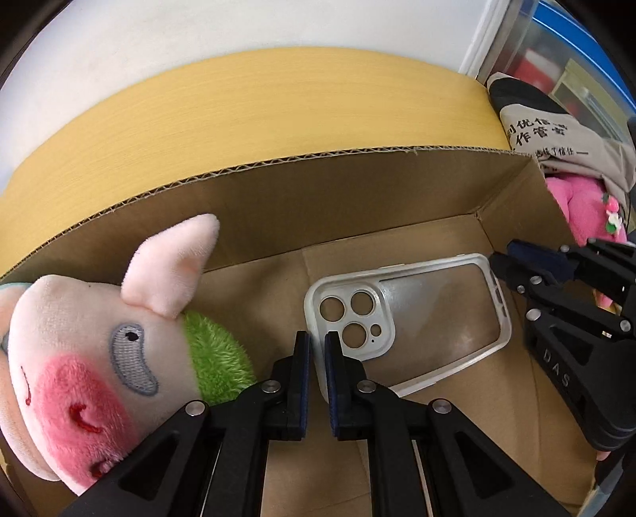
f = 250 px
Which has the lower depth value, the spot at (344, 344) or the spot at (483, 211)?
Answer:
The spot at (344, 344)
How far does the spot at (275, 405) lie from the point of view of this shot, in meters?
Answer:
0.068 metres
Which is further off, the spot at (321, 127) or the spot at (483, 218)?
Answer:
The spot at (321, 127)
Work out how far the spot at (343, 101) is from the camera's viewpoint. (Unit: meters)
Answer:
0.233 metres
